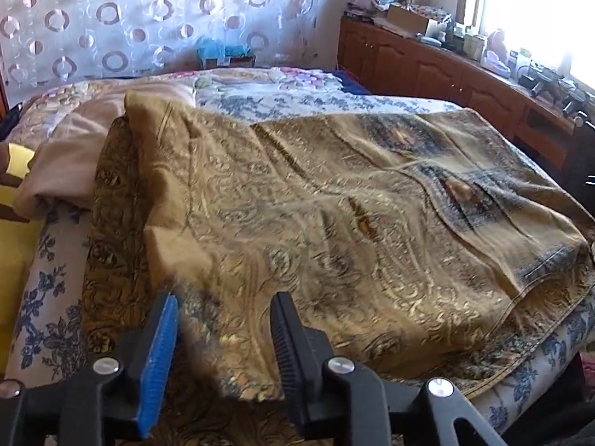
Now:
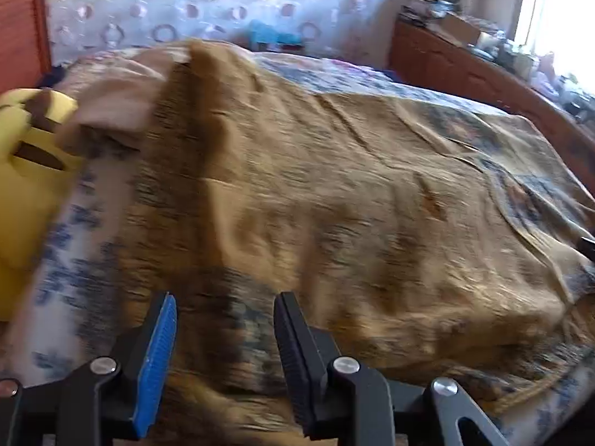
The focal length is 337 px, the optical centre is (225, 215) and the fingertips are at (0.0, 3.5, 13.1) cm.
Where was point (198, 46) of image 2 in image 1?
[135, 99]
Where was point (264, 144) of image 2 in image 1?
[202, 190]
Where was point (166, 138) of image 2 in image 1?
[112, 199]
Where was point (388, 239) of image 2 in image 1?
[324, 262]
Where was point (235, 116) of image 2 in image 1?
[173, 167]
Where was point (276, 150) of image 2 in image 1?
[214, 195]
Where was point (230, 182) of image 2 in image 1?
[173, 229]
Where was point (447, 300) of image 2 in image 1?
[382, 320]
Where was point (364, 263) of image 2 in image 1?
[302, 287]
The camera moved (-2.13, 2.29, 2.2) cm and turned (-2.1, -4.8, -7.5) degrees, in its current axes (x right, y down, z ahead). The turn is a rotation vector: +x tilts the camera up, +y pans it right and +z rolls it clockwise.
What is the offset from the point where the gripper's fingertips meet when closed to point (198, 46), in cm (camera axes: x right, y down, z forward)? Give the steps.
In image 1: (135, 99)
Lens distortion: too large to triangulate
Estimated depth ≈ 25.4 cm
Right of the camera ≈ -2.2 cm
Down from the camera ≈ -14.0 cm
From the fingertips = (right, down, depth) - fingertips = (-2.2, -14.0, 25.4) - (0.0, 3.5, 13.1) = (-2.2, -17.5, 12.3) cm
Between the fingers? no
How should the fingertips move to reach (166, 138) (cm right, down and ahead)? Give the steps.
In image 1: (112, 199)
Lens distortion: small
Corrected for the turn = (112, 199) rotated by (2.1, 4.8, 7.5) degrees = (146, 175)
Shift in y = 175 - 138 = 37 px
Pixels from centre = 175 - 215 = -40 px
Depth = (focal length × move down - pixels from centre × move ahead) / shift = (337 × 2.29 - (-40) × 2.2) / 37 = (771.73 - (-88)) / 37 = 859.73 / 37 = 23.2 cm
Right of the camera ≈ -4.2 cm
Down from the camera ≈ -5.5 cm
From the fingertips = (right, down, depth) - fingertips = (-4.2, -5.5, 23.2) - (0.0, 3.5, 13.1) = (-4.2, -9.0, 10.1) cm
Between the fingers? no
